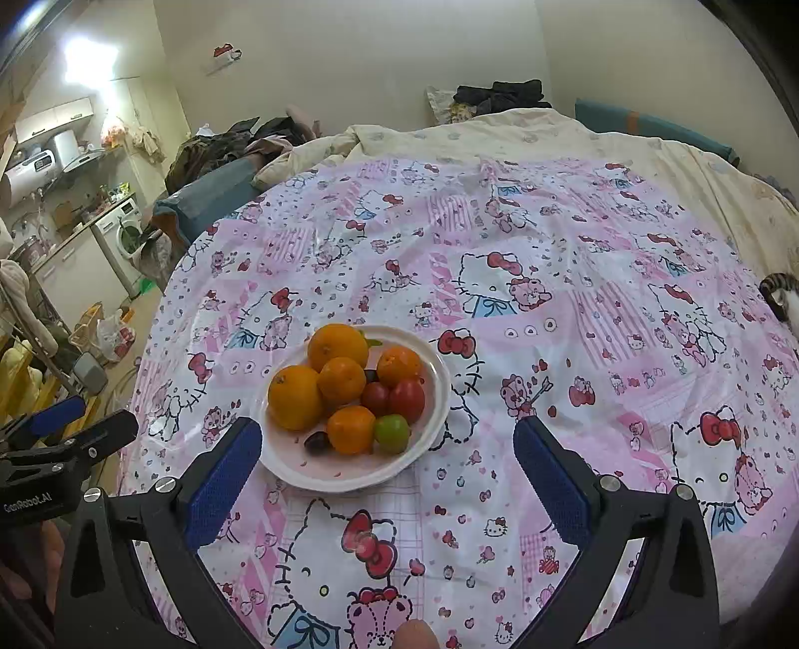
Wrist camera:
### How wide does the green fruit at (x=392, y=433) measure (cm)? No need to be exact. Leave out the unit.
3

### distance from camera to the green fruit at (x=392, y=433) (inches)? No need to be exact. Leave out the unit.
9

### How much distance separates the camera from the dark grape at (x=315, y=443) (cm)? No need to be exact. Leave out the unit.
27

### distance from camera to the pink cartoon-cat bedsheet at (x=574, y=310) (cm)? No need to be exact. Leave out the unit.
29

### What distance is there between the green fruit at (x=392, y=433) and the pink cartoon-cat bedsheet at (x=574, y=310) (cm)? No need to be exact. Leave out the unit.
23

